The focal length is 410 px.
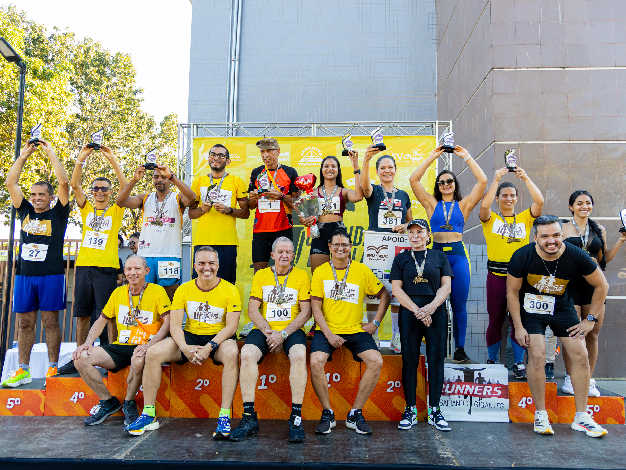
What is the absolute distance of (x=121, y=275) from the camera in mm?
5240

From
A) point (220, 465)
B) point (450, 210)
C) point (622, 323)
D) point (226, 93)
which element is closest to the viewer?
point (220, 465)

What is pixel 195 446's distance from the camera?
119 inches

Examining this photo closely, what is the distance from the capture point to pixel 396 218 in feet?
13.6

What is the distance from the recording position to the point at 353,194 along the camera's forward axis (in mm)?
4148

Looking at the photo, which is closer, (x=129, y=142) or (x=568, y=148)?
(x=568, y=148)

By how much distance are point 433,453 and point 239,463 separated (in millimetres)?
1331

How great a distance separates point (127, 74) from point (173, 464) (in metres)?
16.5

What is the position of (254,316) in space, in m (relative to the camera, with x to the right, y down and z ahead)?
(-0.51, 0.71, 3.63)

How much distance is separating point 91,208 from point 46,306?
1070mm

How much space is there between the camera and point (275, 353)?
385 centimetres

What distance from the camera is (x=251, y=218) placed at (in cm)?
621

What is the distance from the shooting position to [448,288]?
3490 mm

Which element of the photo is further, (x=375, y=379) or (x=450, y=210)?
(x=450, y=210)

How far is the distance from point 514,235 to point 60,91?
13180 mm

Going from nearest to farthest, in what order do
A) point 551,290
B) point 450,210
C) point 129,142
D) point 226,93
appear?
point 551,290, point 450,210, point 226,93, point 129,142

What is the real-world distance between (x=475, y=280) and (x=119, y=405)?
15.0ft

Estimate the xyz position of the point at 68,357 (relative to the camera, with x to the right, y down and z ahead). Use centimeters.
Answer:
(-272, 137, 463)

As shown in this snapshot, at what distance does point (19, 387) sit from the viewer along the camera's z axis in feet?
12.9

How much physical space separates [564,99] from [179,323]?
21.3 ft

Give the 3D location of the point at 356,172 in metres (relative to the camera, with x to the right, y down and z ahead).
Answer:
(0.43, -0.61, 4.07)

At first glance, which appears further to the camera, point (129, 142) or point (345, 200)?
point (129, 142)

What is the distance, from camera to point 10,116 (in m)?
11.7
